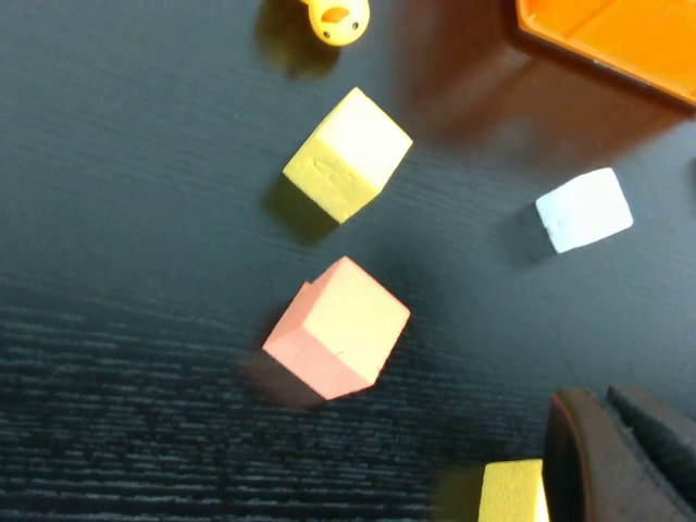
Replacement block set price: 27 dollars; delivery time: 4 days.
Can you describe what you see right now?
I see several small coloured blocks on a dark surface, with a little yellow toy with a face and part of an orange container at the top, and part of my gripper at the lower right.
Taking depth into account, what's the distance between point (642, 260) and point (518, 126)?
12.0 cm.
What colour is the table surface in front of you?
The surface is very dark, close to black.
Say the depth of the yellow block seen at (511, 493).
29.0 cm.
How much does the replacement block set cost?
27 dollars.
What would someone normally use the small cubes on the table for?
They are normally used for stacking and building, often as toys.
